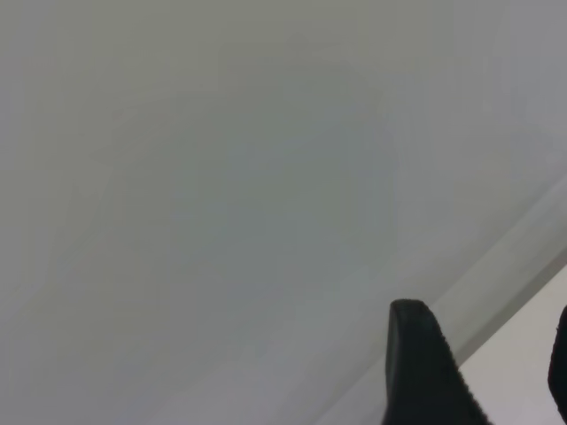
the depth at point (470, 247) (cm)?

53.1

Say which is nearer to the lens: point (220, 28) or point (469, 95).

point (220, 28)

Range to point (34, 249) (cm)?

32.4

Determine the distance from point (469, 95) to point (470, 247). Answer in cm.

16.8

